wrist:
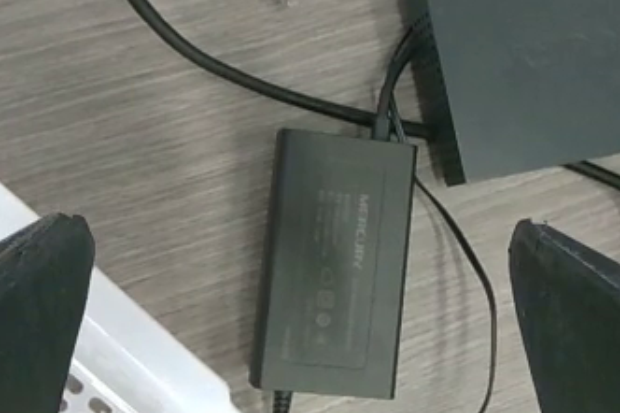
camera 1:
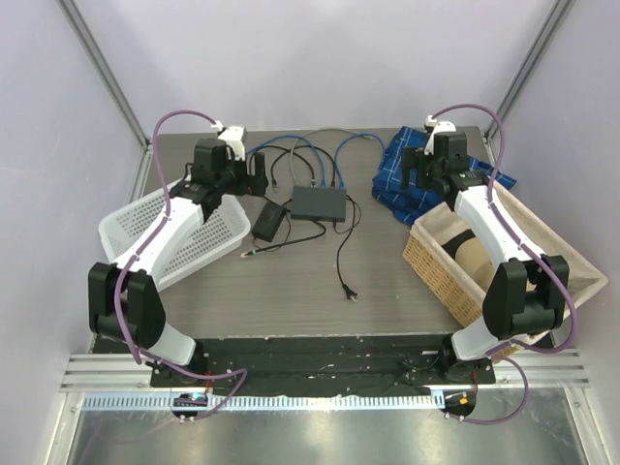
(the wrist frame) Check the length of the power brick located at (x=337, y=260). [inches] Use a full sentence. At its longest, the power brick located at (x=337, y=260) measures roughly 4.1 in.
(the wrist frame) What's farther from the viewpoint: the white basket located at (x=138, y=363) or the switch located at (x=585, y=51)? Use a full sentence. Depth comparison of the white basket located at (x=138, y=363) and the switch located at (x=585, y=51): the farther is the switch.
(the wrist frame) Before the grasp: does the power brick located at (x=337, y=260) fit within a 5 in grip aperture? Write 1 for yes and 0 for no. 1
